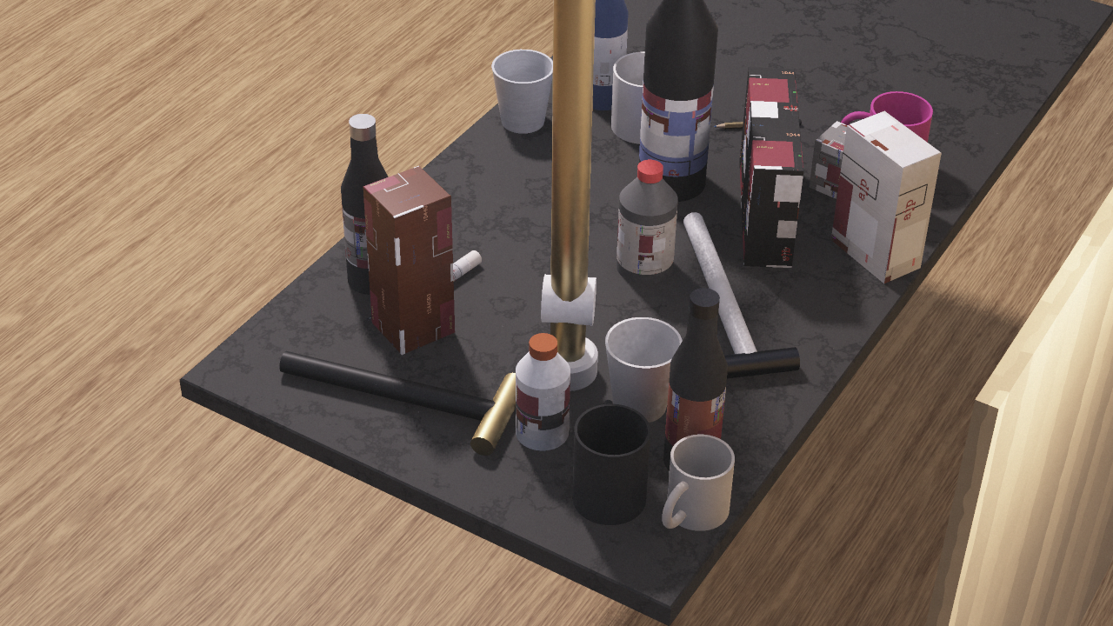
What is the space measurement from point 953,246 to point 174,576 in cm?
154.0

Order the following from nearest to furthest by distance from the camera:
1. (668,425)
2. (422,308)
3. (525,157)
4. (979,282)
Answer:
(668,425) → (422,308) → (525,157) → (979,282)

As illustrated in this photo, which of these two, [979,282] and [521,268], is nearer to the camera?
[521,268]

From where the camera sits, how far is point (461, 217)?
234.2 cm

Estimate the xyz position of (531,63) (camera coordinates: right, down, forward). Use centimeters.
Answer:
(-3.3, -33.5, 248.8)

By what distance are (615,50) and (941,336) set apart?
102.5 centimetres

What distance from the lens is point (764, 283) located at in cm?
225.1

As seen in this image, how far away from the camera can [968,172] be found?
95.74 inches

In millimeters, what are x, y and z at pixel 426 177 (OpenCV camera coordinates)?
(-145, -151, 2067)

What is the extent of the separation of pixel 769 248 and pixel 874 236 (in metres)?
0.13

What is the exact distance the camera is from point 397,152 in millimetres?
3609

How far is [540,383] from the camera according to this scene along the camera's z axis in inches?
77.34

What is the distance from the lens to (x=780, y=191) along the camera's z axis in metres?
2.20

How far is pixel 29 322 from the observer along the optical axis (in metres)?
3.21

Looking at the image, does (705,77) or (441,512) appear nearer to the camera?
(441,512)

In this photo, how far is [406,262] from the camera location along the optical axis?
205.9cm

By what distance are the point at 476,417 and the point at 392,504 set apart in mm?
877
